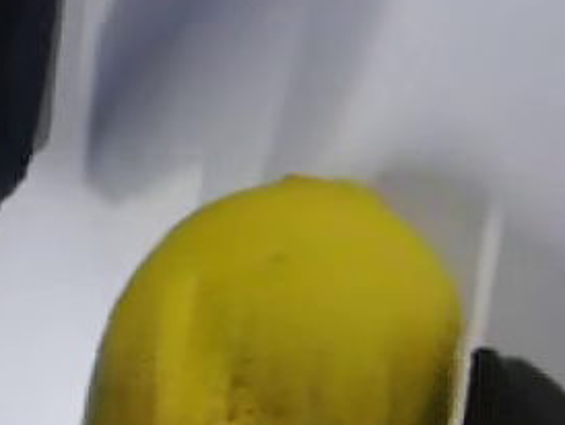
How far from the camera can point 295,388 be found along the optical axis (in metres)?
0.109

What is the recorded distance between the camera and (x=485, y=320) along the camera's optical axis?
0.474 feet

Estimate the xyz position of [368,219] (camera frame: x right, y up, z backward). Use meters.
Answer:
(0.010, -0.001, -0.118)

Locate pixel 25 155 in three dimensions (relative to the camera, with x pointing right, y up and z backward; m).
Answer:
(-0.042, 0.009, -0.164)

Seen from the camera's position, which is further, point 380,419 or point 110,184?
point 110,184

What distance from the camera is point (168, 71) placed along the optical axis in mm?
161

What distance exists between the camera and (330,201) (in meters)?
0.119

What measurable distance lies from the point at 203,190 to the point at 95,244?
0.075ft

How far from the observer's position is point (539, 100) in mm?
140

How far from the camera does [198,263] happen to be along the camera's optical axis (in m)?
0.114

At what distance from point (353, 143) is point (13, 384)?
0.254 feet

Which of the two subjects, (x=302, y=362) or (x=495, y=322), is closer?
(x=302, y=362)

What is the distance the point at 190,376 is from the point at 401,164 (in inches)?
2.06

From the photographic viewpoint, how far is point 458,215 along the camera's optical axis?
0.145 m

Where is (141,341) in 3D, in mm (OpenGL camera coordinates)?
(-16, -15, -114)

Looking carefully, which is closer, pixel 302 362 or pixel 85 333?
pixel 302 362

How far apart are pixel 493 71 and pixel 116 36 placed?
0.201 ft

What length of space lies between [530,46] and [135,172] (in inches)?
2.55

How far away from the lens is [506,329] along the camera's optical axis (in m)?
0.144

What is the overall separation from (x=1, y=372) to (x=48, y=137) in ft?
0.144

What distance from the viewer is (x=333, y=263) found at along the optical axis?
11.3 cm
